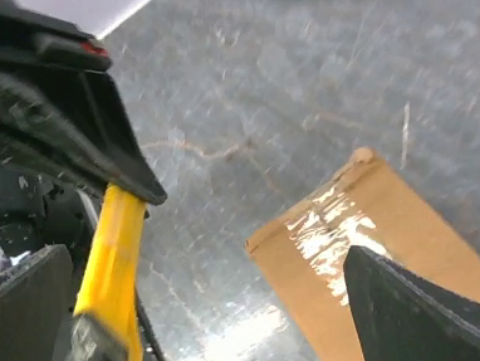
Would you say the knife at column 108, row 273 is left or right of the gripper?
left
